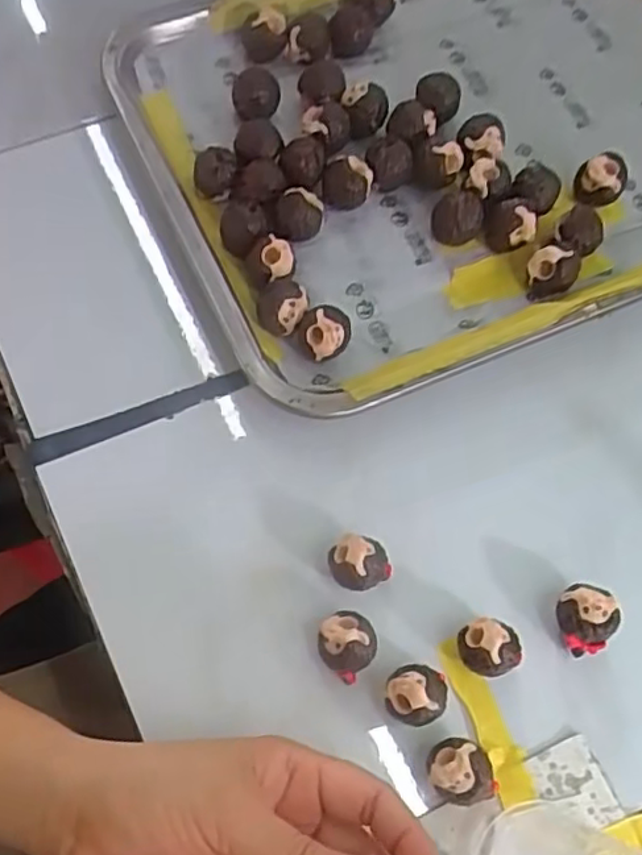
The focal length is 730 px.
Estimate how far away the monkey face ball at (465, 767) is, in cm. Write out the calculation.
Edges: (426, 771), (493, 771)
True size ≈ 2.7 cm
Size in pixels = 493 - 426 = 67 px
Depth = focal length · true size / size in pixels = 730 · 2.7 / 67 = 29.4 cm
